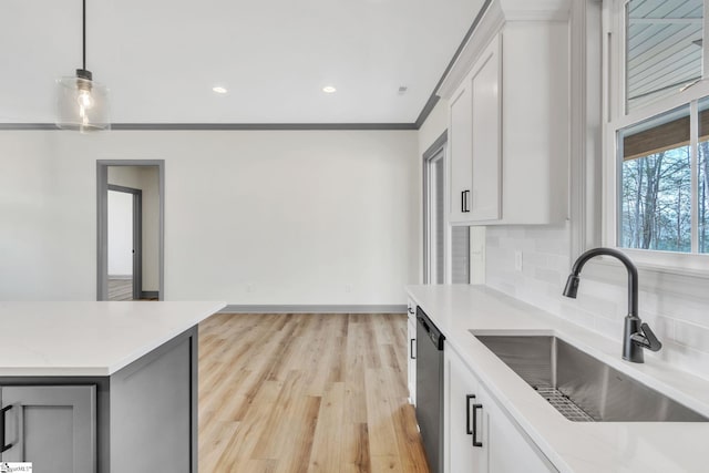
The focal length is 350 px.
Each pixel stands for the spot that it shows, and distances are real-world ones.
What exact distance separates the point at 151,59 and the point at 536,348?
376cm

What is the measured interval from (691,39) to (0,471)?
8.15 feet

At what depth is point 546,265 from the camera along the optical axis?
1803 mm

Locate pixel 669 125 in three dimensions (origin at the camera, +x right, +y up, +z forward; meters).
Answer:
(1.07, 0.38, 1.20)

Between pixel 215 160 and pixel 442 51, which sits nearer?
pixel 442 51

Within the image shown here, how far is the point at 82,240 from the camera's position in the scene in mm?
5184

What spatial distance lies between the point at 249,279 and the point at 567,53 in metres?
4.62

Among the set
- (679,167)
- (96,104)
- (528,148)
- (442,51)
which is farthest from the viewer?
(442,51)

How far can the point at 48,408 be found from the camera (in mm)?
1022

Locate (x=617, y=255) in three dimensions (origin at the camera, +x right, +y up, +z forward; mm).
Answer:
(811, -58, 1086)

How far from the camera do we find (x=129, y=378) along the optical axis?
3.68ft

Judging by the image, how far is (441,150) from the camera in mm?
4156

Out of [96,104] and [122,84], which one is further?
[122,84]

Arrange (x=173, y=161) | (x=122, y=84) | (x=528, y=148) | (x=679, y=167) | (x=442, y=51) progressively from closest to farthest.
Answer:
1. (x=679, y=167)
2. (x=528, y=148)
3. (x=442, y=51)
4. (x=122, y=84)
5. (x=173, y=161)

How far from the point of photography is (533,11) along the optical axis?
1578 mm

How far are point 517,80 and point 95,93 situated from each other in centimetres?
223

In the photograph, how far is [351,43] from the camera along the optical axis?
9.59ft

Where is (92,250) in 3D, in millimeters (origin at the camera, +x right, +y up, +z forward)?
(-3857, -212, 5184)

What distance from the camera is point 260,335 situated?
4.21 metres

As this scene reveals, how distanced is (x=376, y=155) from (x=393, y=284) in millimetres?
1908

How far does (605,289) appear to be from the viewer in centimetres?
138

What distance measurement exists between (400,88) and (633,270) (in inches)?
128

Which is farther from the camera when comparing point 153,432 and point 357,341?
point 357,341
